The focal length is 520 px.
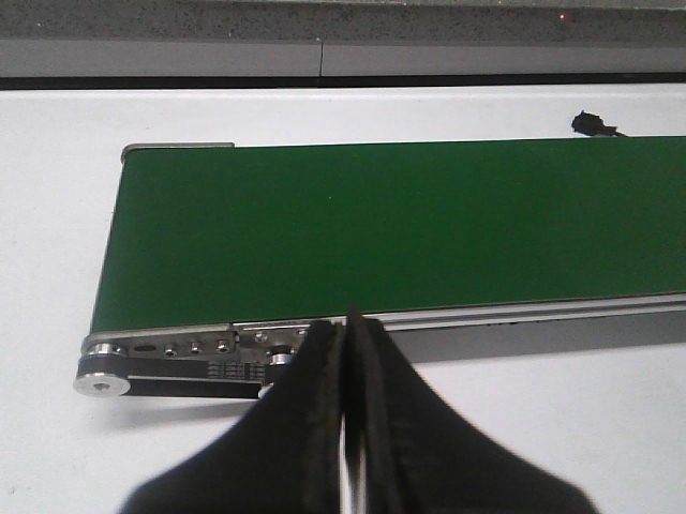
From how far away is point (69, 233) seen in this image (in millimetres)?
412

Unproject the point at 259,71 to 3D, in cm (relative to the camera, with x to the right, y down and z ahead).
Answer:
(-8.7, -16.8, 54.5)

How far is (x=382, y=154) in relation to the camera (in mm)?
399

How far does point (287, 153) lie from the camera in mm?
392

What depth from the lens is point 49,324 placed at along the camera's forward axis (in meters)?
0.363

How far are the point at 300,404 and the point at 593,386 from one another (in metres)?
0.345

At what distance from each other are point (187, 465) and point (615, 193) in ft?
1.304

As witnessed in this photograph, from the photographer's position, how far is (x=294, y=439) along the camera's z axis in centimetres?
7.0

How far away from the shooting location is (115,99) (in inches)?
20.52

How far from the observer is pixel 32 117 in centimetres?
49.5

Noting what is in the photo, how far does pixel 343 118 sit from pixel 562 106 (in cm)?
24.0

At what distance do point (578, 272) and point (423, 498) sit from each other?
31.7 cm

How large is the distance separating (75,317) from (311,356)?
0.325 m

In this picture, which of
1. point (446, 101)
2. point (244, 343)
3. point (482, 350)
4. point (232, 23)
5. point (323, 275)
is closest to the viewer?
point (244, 343)

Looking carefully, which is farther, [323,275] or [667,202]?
[667,202]

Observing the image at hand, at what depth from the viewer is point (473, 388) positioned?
359 millimetres

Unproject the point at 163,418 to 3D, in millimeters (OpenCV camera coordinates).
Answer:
(-112, 115, 329)

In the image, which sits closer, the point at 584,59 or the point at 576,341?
the point at 576,341

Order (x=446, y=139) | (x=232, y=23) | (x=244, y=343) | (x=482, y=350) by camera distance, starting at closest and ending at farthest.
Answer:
(x=244, y=343) → (x=482, y=350) → (x=232, y=23) → (x=446, y=139)

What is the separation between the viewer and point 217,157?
38.3 cm

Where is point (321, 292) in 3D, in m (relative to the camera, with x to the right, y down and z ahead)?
(-0.014, 0.036, 0.316)

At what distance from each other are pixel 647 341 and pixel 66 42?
552mm

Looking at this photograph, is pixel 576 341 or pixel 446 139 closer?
pixel 576 341
